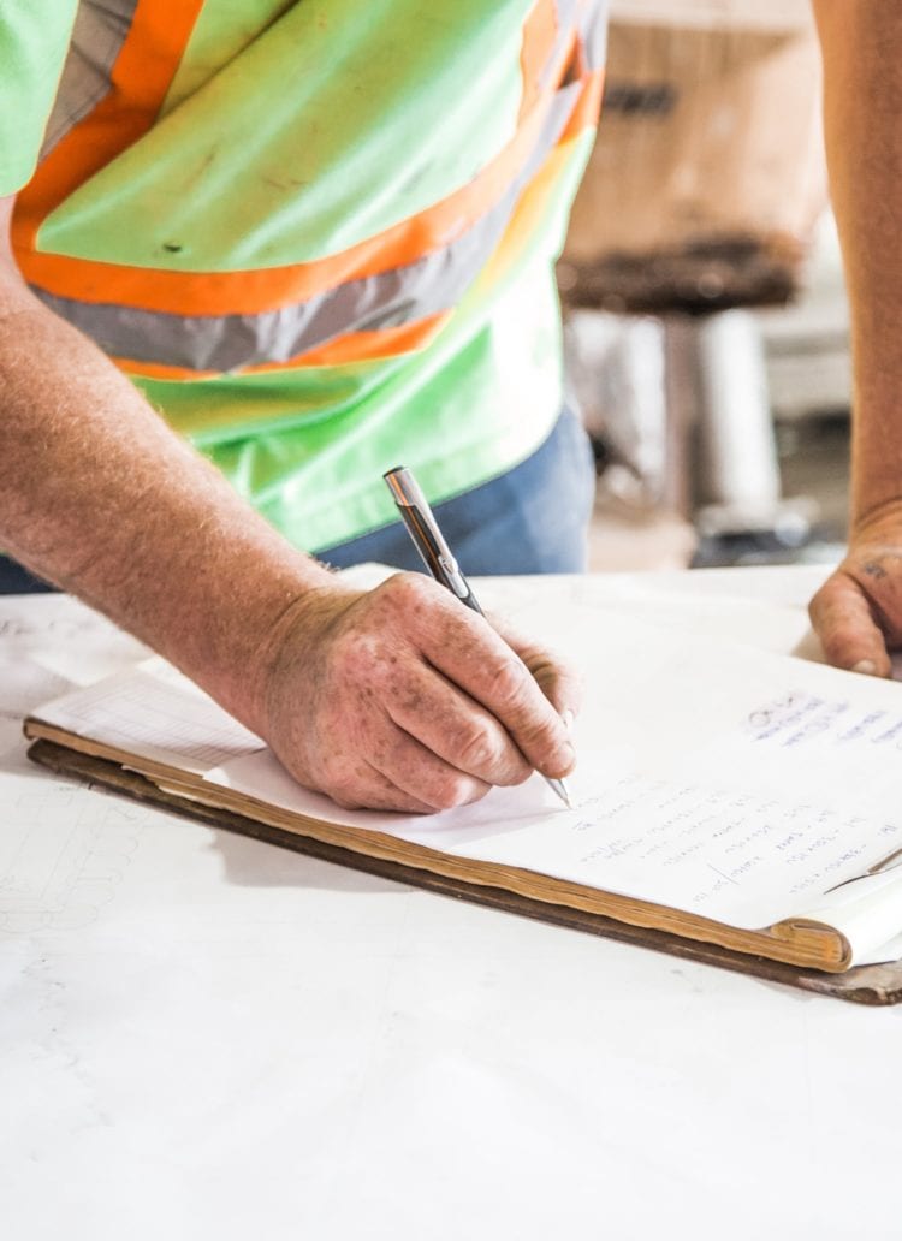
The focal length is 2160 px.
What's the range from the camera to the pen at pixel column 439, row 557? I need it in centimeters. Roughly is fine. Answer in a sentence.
The camera sees the pen at pixel column 439, row 557 at a depth of 70 centimeters.
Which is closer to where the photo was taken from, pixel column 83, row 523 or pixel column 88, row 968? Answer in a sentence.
For pixel column 83, row 523 versus pixel column 88, row 968, closer to the camera is pixel column 88, row 968.
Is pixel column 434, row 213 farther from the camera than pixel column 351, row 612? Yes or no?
Yes.
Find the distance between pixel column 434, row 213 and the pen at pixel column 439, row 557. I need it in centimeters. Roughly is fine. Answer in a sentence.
The estimated distance from the pen at pixel column 439, row 557 to pixel column 434, row 213 is 20 centimeters.
